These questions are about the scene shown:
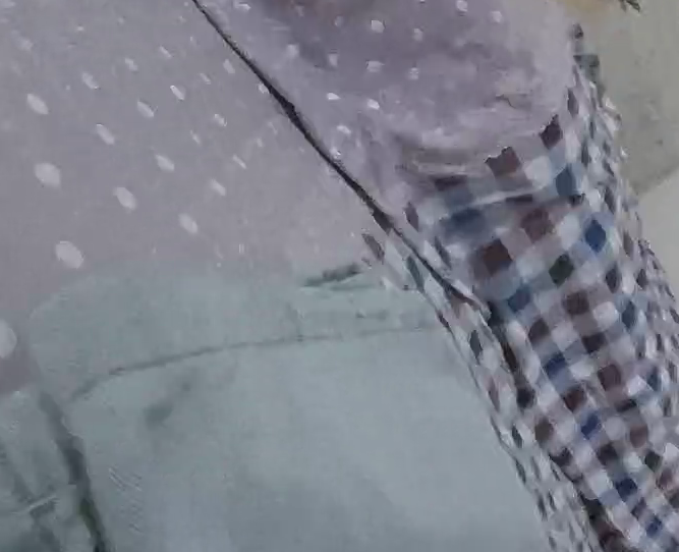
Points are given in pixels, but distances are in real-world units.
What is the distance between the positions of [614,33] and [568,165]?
0.57 metres

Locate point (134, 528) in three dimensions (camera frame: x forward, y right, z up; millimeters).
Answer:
(124, -44, -55)

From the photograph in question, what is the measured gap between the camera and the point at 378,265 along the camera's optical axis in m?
0.40

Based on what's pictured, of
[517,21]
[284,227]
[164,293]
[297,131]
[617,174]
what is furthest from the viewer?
[617,174]

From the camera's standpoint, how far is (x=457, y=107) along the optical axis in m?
0.47

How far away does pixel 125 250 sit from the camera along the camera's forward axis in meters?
0.18

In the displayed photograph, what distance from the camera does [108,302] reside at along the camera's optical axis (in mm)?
166

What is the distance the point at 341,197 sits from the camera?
15.87 inches

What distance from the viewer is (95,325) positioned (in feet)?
0.52

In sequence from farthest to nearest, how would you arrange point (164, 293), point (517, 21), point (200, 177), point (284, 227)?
point (517, 21) → point (284, 227) → point (200, 177) → point (164, 293)

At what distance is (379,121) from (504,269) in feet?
0.58

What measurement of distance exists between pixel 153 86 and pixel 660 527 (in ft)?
2.50

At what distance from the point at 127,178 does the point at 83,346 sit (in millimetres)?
77

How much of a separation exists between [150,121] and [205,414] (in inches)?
5.09

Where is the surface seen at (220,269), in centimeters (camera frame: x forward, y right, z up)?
(22.8, -4.3, 0.3)

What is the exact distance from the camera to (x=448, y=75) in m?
0.46

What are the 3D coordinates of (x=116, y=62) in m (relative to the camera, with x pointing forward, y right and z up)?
(0.243, -0.085, 0.094)

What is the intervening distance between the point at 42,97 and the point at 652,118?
102.0 cm

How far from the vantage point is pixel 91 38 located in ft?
0.78

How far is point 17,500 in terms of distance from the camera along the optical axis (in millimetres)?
108

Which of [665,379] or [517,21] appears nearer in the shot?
[517,21]

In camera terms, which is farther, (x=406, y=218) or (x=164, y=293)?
(x=406, y=218)

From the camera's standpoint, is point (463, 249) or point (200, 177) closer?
point (200, 177)
